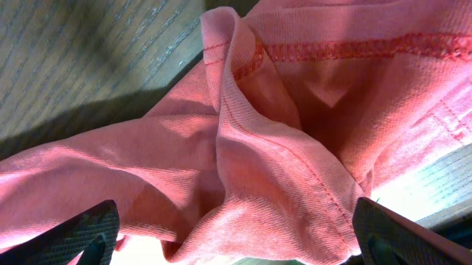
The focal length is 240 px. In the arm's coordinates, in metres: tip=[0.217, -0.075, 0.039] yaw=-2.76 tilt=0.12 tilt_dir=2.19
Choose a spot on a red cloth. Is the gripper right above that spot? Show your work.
Red cloth: at (320, 104)
Spot straight below the gripper: (232, 190)
Offset right in the image ≈ 0.044 m
Offset up in the image ≈ 0.030 m
Image right, in the arm's axes = (cos(yaw), sin(yaw)) = (cos(-2.76), sin(-2.76)) = (-0.928, -0.372)
Image up, in the arm's axes = (-sin(yaw), cos(yaw)) = (0.372, -0.928)
Move = offset right × image right + offset up × image up = 0.044 × (-0.928, -0.372) + 0.030 × (0.372, -0.928) = (-0.030, -0.044) m
Target = tip + move = (0.217, -0.075) + (-0.030, -0.044) = (0.187, -0.119) m
Length of the move = √((-0.030)² + (-0.044)²) = 0.053 m
Lined up (within 0.02 m)? 0.053 ≥ 0.02, so no
